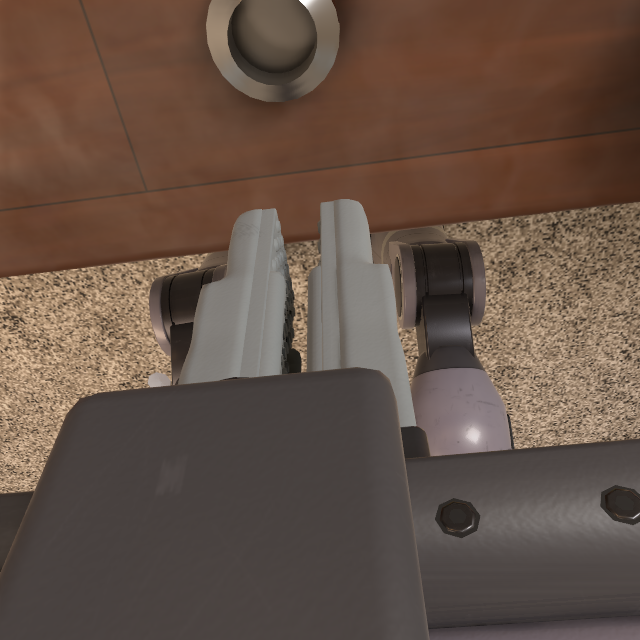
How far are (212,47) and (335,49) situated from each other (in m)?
0.056

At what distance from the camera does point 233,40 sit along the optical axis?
28.5 centimetres

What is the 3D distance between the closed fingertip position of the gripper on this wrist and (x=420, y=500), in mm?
97

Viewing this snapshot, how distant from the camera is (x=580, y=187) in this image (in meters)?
0.342

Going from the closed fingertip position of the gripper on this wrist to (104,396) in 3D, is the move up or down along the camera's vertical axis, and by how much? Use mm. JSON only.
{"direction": "down", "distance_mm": 25}

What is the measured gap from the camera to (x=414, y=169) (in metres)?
0.335

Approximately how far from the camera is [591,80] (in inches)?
12.00

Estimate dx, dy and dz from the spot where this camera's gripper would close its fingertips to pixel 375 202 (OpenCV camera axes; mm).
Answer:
(35, -49, 190)

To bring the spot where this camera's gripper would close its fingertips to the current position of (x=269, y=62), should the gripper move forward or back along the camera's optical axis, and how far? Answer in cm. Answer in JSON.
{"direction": "forward", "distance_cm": 13.6}

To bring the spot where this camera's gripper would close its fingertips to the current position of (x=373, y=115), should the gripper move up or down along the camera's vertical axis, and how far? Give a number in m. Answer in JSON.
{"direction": "up", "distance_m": 0.088}

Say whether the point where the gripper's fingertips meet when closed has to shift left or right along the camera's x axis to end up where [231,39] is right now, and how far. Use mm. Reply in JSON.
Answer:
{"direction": "left", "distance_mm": 37}

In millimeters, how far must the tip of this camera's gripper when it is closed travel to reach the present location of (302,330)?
1236

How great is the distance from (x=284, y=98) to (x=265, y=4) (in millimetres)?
41

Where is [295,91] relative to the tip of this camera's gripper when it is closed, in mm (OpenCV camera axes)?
(-8, -90, 131)

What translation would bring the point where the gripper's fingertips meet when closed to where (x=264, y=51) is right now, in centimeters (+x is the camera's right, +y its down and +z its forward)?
(-2.3, -11.0, 13.3)

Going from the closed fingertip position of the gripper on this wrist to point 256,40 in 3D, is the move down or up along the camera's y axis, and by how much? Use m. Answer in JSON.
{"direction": "up", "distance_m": 0.113}

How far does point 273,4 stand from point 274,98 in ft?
0.131

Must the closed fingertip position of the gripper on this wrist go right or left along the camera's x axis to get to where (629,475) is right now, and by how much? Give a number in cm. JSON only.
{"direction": "right", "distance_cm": 3.8}

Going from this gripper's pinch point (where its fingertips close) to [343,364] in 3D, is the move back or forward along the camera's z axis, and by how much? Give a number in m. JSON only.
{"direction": "back", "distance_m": 0.055}

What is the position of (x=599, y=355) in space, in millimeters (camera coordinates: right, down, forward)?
(660, 84, 1444)
